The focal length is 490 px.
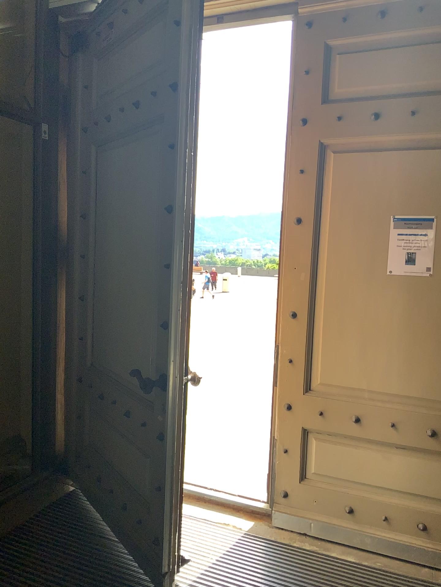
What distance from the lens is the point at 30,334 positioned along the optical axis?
329 cm

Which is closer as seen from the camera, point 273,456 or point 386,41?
point 386,41

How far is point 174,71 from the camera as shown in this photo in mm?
2180

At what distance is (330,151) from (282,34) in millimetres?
684

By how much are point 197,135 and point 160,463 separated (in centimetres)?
149

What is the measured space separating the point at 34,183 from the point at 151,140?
1223 millimetres

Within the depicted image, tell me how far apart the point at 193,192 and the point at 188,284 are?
1.33 feet

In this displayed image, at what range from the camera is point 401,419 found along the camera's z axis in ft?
8.26

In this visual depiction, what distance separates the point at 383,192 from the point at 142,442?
68.8 inches

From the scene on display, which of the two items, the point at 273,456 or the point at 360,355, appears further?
the point at 273,456

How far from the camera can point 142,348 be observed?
245 cm

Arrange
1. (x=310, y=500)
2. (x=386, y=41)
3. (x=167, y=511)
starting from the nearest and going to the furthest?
(x=167, y=511)
(x=386, y=41)
(x=310, y=500)

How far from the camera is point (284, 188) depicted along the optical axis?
2691mm

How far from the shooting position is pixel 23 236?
10.7 feet

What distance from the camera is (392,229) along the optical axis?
8.16ft

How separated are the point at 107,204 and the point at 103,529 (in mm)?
1812

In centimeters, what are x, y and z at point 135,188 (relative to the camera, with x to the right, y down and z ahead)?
(-43, -50, 249)

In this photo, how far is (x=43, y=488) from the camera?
3066 millimetres

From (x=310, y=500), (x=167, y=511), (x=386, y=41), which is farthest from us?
(x=310, y=500)

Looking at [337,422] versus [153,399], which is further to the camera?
[337,422]

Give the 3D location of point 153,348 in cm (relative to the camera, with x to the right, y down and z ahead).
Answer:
(-31, 29, 233)

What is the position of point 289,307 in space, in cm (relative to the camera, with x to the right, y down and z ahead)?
(39, 11, 271)

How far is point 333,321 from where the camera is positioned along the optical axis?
8.67ft
